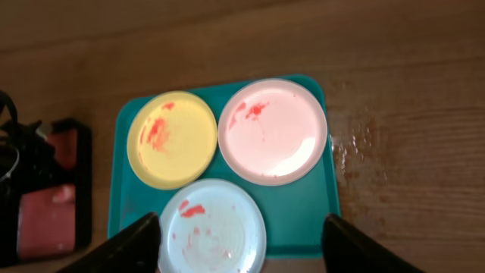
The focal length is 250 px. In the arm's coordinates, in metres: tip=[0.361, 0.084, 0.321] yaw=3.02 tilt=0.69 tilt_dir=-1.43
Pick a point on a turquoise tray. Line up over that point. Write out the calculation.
Turquoise tray: pixel (295, 204)
Spot straight below the gripper: (283, 202)
Offset right in the picture ≈ 0.019 m
Offset up in the picture ≈ -0.003 m
Picture right, in the arm's axes = (cos(yaw), sin(yaw)) = (cos(3.02), sin(3.02)) = (-0.993, 0.121)
Picture up, in the arm's axes = (-sin(yaw), cos(yaw)) = (-0.121, -0.993)
Move = offset right × picture right + offset up × picture up = 0.019 × (-0.993, 0.121) + (-0.003) × (-0.121, -0.993) = (-0.019, 0.005) m
Goal = tip + move = (0.361, 0.084) + (-0.019, 0.005) = (0.342, 0.089) m
Distance to move = √((-0.019)² + 0.005²) = 0.01965 m
Lined up before moving (within 0.02 m)? 0.01965 < 0.02, so yes
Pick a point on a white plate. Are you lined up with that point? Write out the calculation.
White plate: pixel (211, 218)
Spot straight below the gripper: (283, 202)
Offset right in the picture ≈ -0.123 m
Offset up in the picture ≈ -0.027 m
Picture right, in the arm's axes = (cos(yaw), sin(yaw)) = (cos(3.02), sin(3.02)) = (-0.993, 0.121)
Picture up, in the arm's axes = (-sin(yaw), cos(yaw)) = (-0.121, -0.993)
Move = offset right × picture right + offset up × picture up = -0.123 × (-0.993, 0.121) + (-0.027) × (-0.121, -0.993) = (0.125, 0.012) m
Goal = tip + move = (0.361, 0.084) + (0.125, 0.012) = (0.486, 0.096) m
Distance to move = √(0.125² + 0.012²) = 0.126 m
Lined up (within 0.02 m)? 0.126 ≥ 0.02, so no
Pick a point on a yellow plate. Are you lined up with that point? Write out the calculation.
Yellow plate: pixel (172, 135)
Spot straight below the gripper: (283, 202)
Offset right in the picture ≈ -0.210 m
Offset up in the picture ≈ 0.124 m
Picture right, in the arm's axes = (cos(yaw), sin(yaw)) = (cos(3.02), sin(3.02)) = (-0.993, 0.121)
Picture up, in the arm's axes = (-sin(yaw), cos(yaw)) = (-0.121, -0.993)
Move = offset right × picture right + offset up × picture up = -0.210 × (-0.993, 0.121) + 0.124 × (-0.121, -0.993) = (0.194, -0.149) m
Goal = tip + move = (0.361, 0.084) + (0.194, -0.149) = (0.555, -0.065) m
Distance to move = √(0.194² + (-0.149)²) = 0.245 m
Lined up (within 0.02 m)? 0.245 ≥ 0.02, so no
